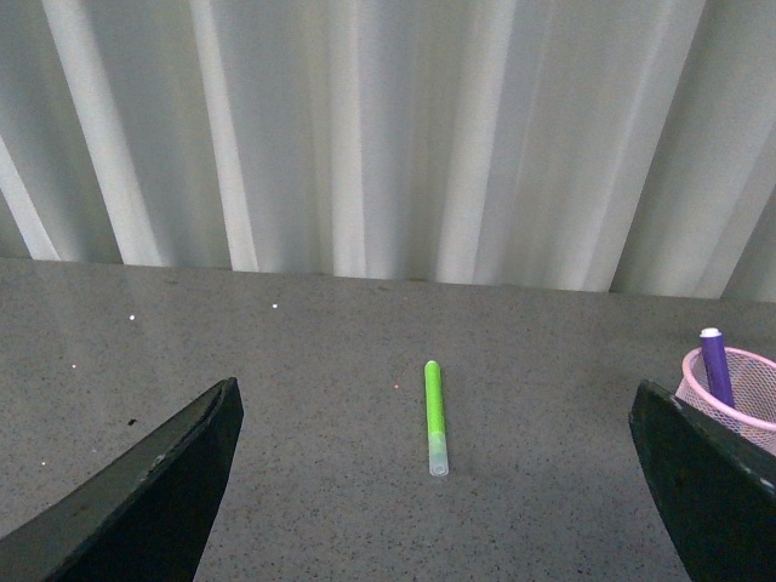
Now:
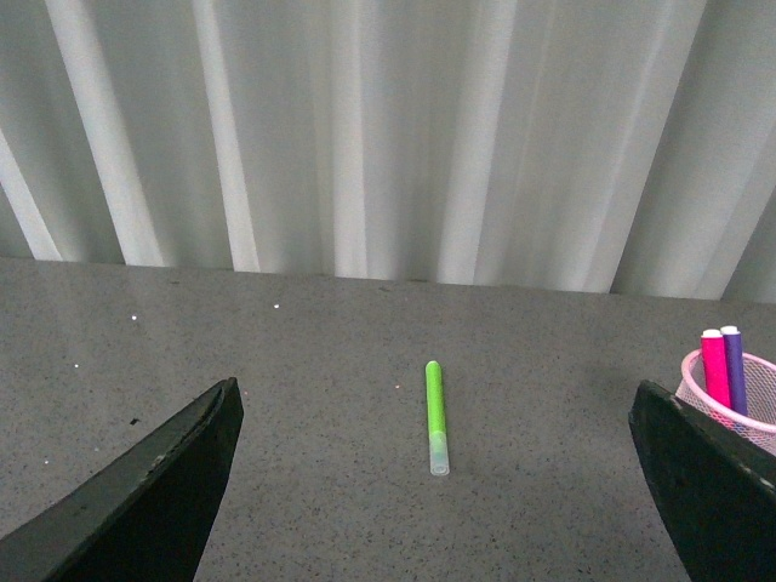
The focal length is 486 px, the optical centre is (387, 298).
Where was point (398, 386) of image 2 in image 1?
[397, 385]
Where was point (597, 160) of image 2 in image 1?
[596, 159]
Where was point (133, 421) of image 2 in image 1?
[131, 422]
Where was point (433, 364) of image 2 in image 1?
[432, 364]
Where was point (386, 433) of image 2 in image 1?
[385, 433]
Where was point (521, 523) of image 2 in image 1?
[521, 523]
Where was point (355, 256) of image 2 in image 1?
[354, 255]
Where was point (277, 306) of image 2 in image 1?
[275, 305]
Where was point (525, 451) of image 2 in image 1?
[525, 451]
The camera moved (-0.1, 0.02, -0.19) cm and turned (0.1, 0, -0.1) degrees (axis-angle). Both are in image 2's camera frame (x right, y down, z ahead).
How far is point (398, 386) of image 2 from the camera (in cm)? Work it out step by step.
Same point in image 1: (397, 385)
Lens distortion: small
With the camera's turn undone = (397, 385) rotated by (-0.1, 0, 0.1) degrees = (397, 386)
Parallax in x = 397 − 398 = -1 px, too small to triangulate
Depth ≈ 49.4 cm
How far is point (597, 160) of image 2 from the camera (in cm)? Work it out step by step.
Same point in image 1: (596, 159)
Lens distortion: small
With the camera's turn undone = (596, 159) rotated by (-0.1, 0, 0.1) degrees = (596, 160)
Parallax in x = 596 − 597 = -1 px, too small to triangulate
Depth ≈ 58.4 cm
